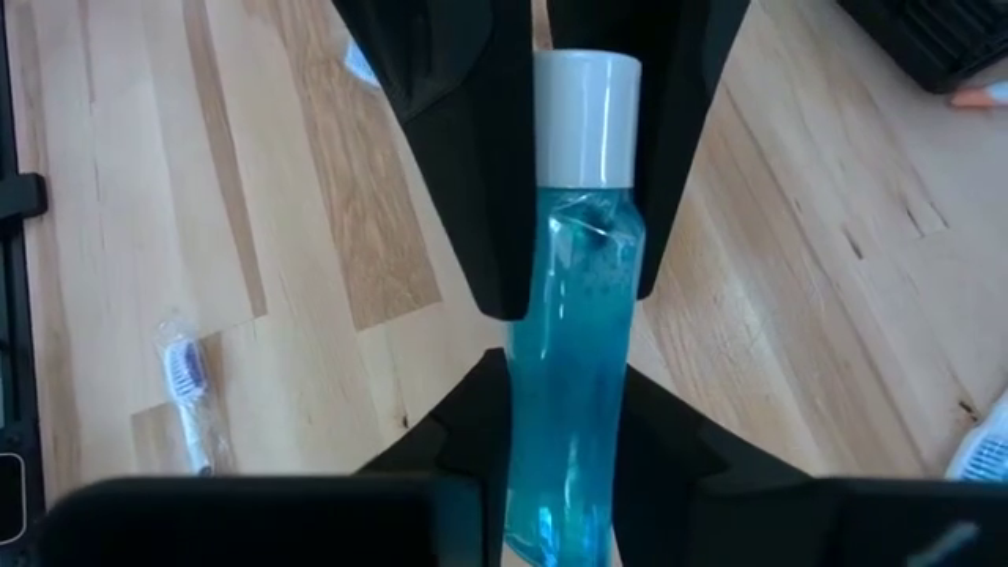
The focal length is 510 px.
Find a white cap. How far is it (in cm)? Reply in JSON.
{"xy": [586, 79], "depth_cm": 7.2}
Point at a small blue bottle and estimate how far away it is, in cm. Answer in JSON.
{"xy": [569, 340], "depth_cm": 7.9}
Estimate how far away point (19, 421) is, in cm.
27.4
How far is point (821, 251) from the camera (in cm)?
22.0
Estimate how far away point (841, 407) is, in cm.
20.6
